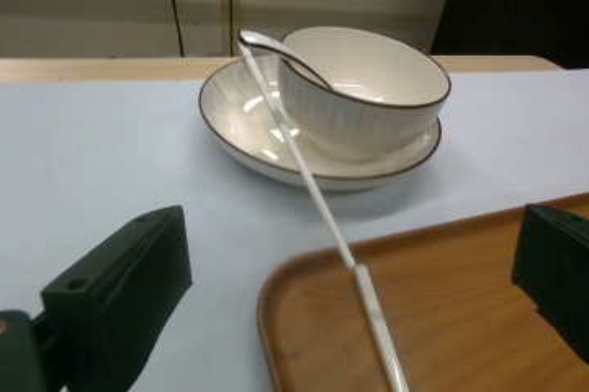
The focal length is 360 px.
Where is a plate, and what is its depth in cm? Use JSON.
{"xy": [236, 113], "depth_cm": 28.2}
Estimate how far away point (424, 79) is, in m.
0.255
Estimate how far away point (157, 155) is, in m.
0.245
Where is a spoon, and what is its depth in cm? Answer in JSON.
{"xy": [252, 40], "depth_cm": 19.4}
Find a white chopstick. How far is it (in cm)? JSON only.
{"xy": [365, 288], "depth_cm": 18.1}
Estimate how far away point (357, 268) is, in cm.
18.9
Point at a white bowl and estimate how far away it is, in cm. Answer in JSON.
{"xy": [364, 120], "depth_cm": 20.0}
